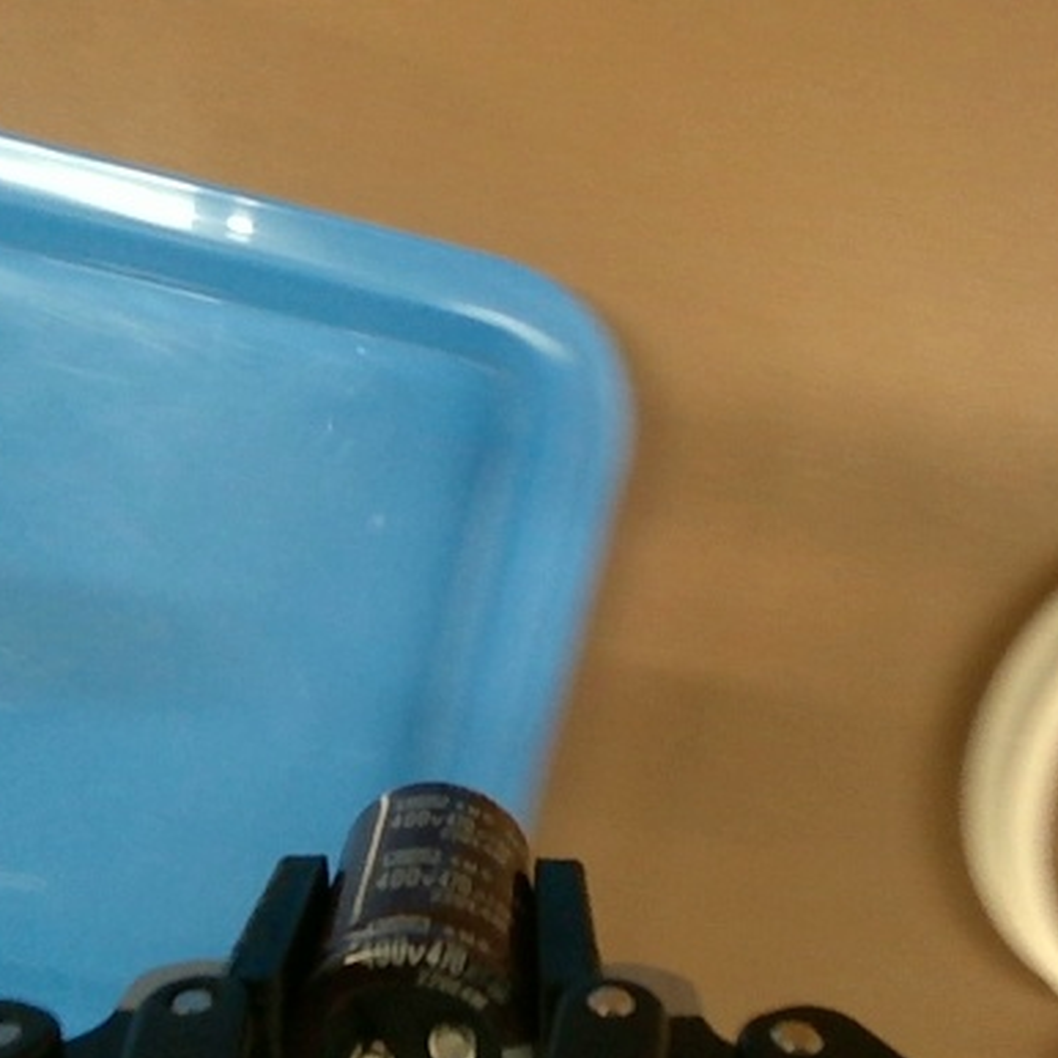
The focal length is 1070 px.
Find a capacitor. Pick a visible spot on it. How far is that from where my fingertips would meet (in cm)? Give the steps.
Where the fingertips would meet: at (427, 958), depth ≈ 16.4 cm
Capacitor: at (415, 971), depth ≈ 12.0 cm
Forward = object depth − fingertip depth = 12.0 − 16.4 = -4.4 cm
Right of the fingertips ≈ 0.1 cm
Down from the fingertips ≈ -1.5 cm
Straight-line distance = √(forward² + right² + down²) = √((-4.4)² + 0.1² + (-1.5)²) = 4.6 cm
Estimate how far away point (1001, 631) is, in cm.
29.2
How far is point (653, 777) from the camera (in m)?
0.295
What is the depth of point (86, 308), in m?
0.259
